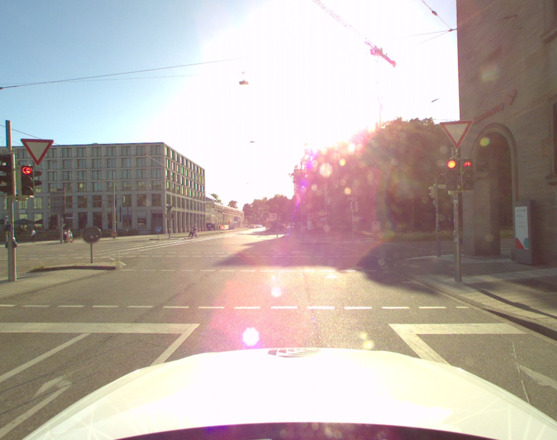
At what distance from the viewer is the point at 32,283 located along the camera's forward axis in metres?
8.98

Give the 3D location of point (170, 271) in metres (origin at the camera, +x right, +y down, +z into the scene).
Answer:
(-3.65, 1.75, 11.29)

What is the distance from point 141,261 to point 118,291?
7033 mm

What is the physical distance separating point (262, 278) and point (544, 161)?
9.01 metres

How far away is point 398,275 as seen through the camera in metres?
9.88

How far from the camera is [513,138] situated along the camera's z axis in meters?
10.7

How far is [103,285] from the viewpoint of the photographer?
28.7 ft

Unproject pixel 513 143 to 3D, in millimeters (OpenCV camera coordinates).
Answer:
(7860, -2537, 10721)

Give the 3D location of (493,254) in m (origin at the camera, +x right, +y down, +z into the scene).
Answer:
(8.84, 1.41, 13.14)

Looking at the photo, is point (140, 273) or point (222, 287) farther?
point (140, 273)

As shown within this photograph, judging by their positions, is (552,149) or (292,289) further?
(552,149)

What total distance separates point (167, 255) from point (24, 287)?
29.0 ft

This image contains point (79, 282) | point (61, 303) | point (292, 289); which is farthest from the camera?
point (79, 282)

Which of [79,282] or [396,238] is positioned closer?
[79,282]

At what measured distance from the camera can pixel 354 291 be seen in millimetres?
7654

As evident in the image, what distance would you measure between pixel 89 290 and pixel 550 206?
12671 mm

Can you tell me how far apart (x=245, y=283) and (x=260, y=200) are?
71046 mm

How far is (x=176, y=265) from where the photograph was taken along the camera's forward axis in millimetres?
13151

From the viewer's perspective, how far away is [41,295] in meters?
7.52

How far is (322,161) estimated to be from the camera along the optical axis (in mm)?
45963

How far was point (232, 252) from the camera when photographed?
1886cm

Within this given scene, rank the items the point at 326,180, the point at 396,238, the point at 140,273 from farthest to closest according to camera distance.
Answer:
the point at 326,180 → the point at 396,238 → the point at 140,273

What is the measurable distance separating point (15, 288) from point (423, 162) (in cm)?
4343
